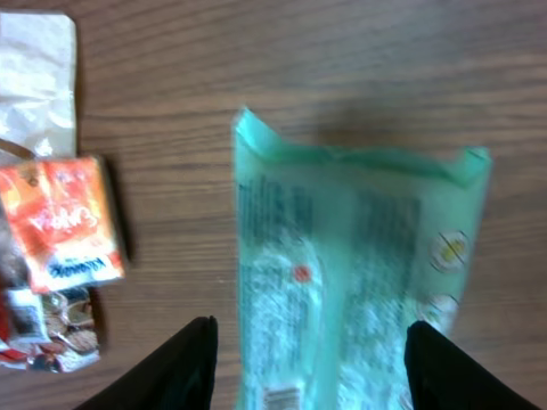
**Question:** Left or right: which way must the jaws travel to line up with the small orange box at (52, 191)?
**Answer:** Left, no doubt.

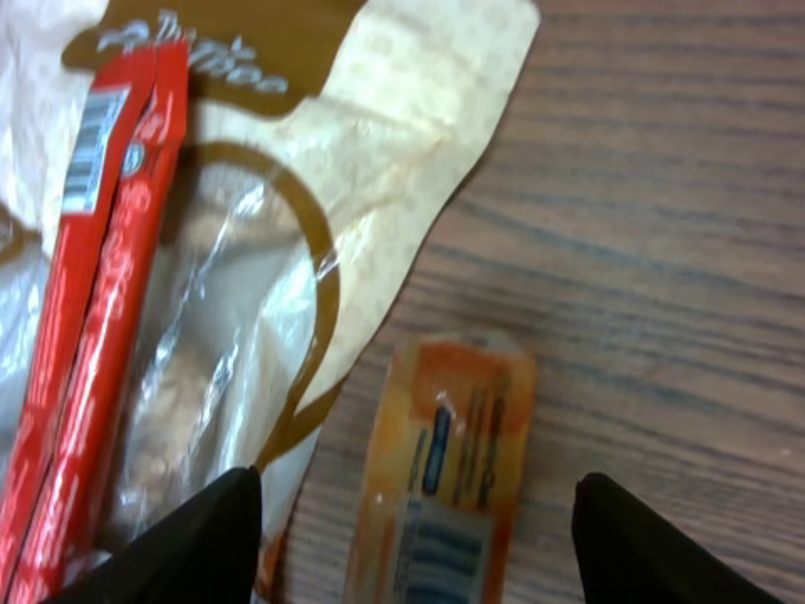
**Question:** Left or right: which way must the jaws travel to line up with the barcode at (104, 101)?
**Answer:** Left, no doubt.

